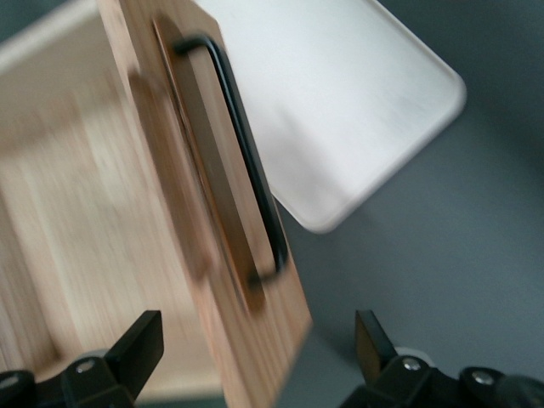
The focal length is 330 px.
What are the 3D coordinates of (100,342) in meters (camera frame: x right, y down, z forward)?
(-0.179, 0.141, 0.331)

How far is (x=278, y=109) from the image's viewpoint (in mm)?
460

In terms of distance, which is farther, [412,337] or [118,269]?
[412,337]

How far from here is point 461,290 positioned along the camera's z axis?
0.423 metres

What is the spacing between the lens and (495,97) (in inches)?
14.77

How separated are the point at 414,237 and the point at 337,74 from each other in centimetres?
23.7

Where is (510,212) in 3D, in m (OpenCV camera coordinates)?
(0.281, 0.009, 0.390)

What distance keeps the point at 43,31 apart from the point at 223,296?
0.195 m

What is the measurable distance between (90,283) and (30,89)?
0.185 meters

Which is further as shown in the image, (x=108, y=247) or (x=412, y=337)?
(x=412, y=337)

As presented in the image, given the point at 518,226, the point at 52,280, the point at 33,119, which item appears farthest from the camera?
the point at 518,226

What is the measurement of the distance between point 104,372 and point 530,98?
463 mm

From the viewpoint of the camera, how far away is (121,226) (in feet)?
0.995

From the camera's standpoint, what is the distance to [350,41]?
41.5 cm

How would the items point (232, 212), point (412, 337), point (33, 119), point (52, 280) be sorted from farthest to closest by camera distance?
point (412, 337), point (52, 280), point (33, 119), point (232, 212)

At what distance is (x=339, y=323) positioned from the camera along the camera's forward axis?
486 millimetres

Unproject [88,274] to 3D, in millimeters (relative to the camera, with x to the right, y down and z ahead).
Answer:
(-187, 70, 325)

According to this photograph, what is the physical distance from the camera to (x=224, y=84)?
0.170 m

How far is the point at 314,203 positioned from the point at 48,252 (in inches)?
12.72

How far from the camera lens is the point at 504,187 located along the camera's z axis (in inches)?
15.25

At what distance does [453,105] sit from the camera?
38.8 cm

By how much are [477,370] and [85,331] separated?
0.364 meters

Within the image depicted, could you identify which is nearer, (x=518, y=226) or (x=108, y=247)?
(x=108, y=247)
